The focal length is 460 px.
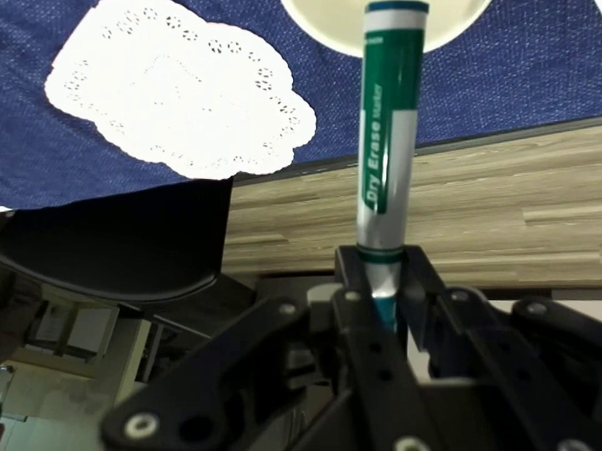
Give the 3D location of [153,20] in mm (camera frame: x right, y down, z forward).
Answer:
(-109, -151, 339)

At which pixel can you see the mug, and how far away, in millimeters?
[322, 25], 238 millimeters

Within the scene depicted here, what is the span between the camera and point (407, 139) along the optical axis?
0.460ft

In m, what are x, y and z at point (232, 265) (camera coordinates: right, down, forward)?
(-0.452, 0.266, 3.020)

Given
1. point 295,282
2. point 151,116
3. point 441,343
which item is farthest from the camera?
point 295,282

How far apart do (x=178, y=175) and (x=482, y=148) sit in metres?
1.30

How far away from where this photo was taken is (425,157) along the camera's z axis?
1.66m

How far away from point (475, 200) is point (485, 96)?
1.62m

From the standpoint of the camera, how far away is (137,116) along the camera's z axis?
17.73 inches

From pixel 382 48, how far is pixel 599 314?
113.69 inches

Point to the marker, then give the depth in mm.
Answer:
[388,138], 139 mm

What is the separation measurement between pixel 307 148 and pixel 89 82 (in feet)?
0.69

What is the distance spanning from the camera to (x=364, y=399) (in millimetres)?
81

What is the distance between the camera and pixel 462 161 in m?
1.66

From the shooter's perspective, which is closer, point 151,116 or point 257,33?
point 257,33

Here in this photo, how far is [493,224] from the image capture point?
6.715 ft

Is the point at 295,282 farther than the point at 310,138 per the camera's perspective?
Yes

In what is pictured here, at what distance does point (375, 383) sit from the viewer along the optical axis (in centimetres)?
8.7

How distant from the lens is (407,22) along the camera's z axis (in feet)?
0.42
